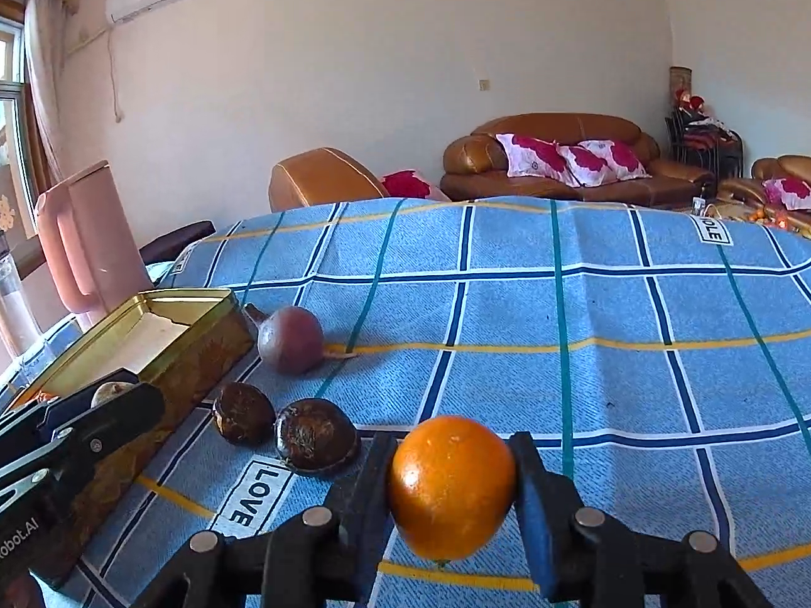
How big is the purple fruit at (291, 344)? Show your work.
True size ≈ 4.8 cm
Opposite edges: (280, 308), (301, 375)
Apparent size = √((301 − 280)² + (375 − 308)²) = 70 px
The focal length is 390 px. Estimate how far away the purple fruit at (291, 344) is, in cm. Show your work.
Depth = focal length × true size ÷ apparent size = 390 × 4.8 ÷ 70 = 26.7 cm
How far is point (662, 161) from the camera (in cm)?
273.5
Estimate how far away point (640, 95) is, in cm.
290.7
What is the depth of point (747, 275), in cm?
25.4
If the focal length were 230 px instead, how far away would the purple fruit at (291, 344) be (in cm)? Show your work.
Depth = focal length × true size ÷ apparent size = 230 × 4.8 ÷ 70 = 15.8 cm
